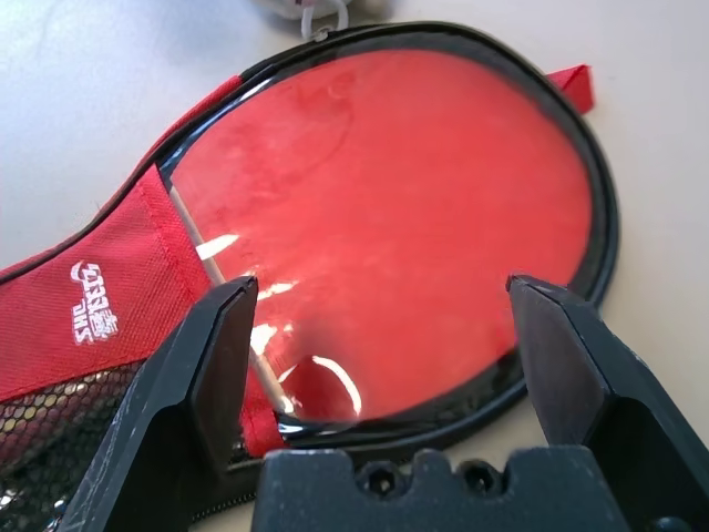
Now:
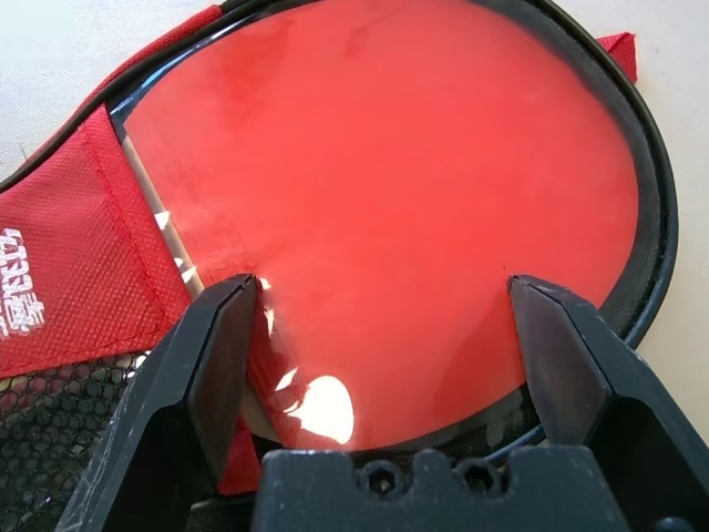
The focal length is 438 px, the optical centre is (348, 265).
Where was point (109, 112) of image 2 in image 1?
[158, 169]
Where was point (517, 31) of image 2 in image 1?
[483, 80]
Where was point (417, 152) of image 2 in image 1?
[398, 187]
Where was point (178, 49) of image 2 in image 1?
[209, 114]
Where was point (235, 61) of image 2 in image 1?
[252, 124]
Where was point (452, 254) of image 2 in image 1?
[429, 268]
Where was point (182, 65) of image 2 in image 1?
[212, 127]
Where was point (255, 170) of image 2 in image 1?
[269, 209]
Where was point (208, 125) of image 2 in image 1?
[232, 177]
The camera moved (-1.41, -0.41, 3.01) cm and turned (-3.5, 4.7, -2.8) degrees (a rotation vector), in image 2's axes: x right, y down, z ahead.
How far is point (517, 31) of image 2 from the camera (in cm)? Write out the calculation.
Same point in image 1: (483, 80)
Lens distortion: small
With the camera's turn undone = (483, 80) rotated by (3.5, -4.7, 2.8) degrees = (457, 58)
Shift in x = 457 − 517 = -60 px
Pixels from centre = 457 − 348 = 109 px
Depth = (focal length × move right − pixels from centre × move ahead) ÷ shift = (438 × (-1.41) − 109 × 3.01) ÷ (-60) = (-617.58 − 328.09) ÷ (-60) = -945.67 ÷ (-60) = 15.8 cm
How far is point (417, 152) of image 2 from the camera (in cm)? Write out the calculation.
Same point in image 1: (398, 187)
Lens distortion: small
With the camera's turn undone = (398, 187) rotated by (3.5, -4.7, 2.8) degrees = (367, 161)
Shift in x = 367 − 417 = -50 px
Pixels from centre = 367 − 348 = 19 px
Depth = (focal length × move right − pixels from centre × move ahead) ÷ shift = (438 × (-1.41) − 19 × 3.01) ÷ (-50) = (-617.58 − 57.19) ÷ (-50) = -674.77 ÷ (-50) = 13.5 cm
